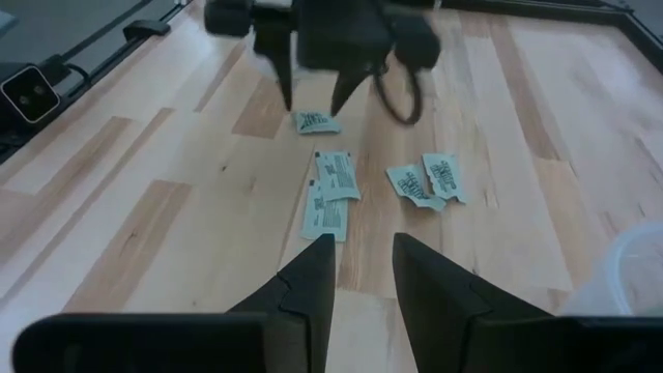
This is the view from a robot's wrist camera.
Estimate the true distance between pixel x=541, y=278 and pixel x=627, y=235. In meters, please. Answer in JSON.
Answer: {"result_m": 0.083}
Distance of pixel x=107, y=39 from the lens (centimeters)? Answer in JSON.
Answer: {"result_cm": 46.3}
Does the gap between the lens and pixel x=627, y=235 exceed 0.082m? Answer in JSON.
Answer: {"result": true}
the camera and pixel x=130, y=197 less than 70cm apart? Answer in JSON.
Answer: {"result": true}
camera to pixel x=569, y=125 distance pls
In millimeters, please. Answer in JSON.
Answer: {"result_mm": 382}
